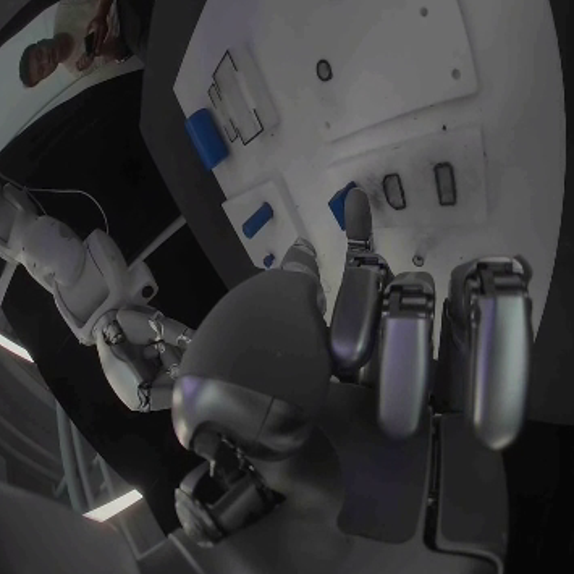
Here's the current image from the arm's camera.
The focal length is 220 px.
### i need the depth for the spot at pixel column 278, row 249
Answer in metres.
About 0.264 metres.

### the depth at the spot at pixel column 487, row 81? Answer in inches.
The depth is 2.4 inches.

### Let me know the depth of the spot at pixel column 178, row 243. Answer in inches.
Roughly 49.5 inches.

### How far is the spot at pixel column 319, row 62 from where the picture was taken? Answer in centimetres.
Maybe 10.9 centimetres.

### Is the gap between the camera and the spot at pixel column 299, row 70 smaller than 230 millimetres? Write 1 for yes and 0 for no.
1

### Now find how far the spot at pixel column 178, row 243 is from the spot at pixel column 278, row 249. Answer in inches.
About 47.2 inches, straight-line.

